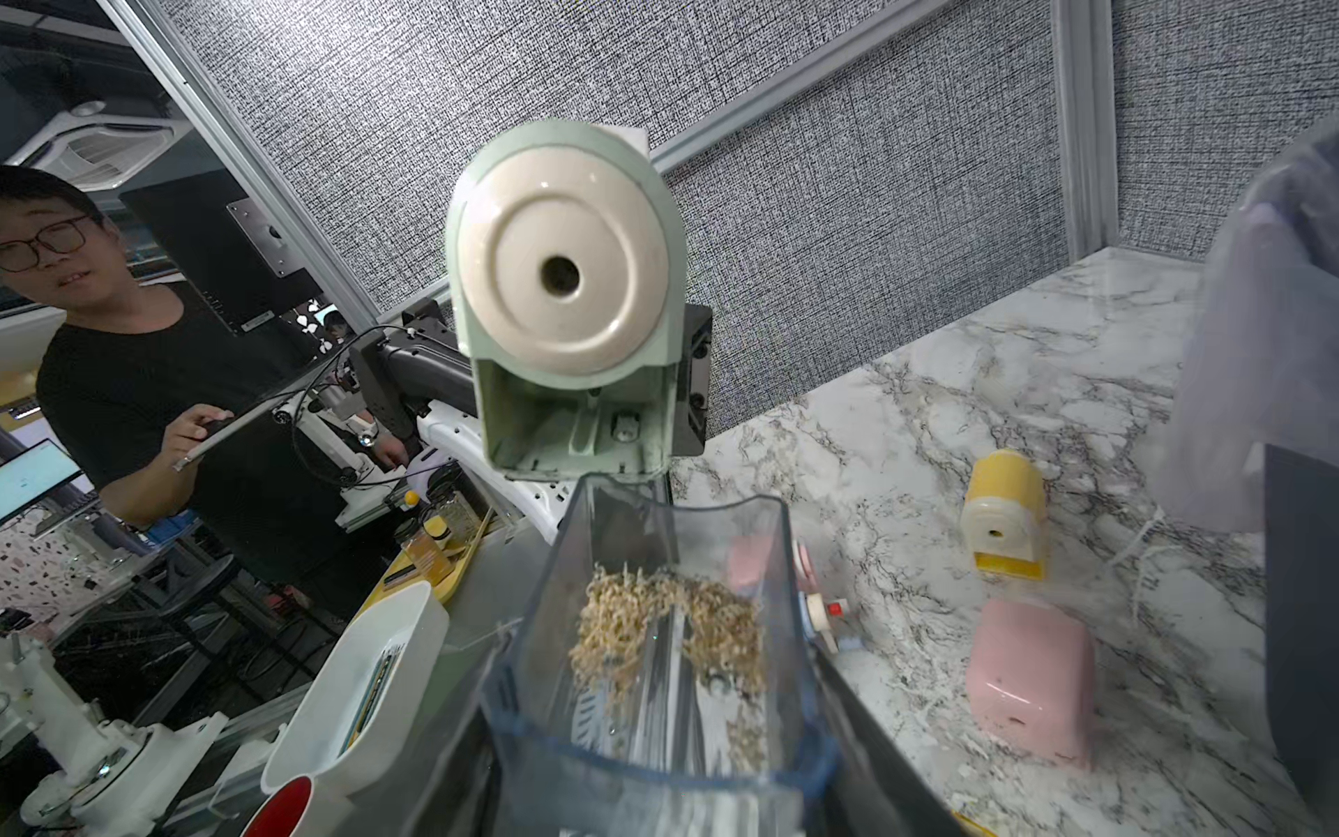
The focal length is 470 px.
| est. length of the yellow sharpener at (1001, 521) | 10 centimeters |
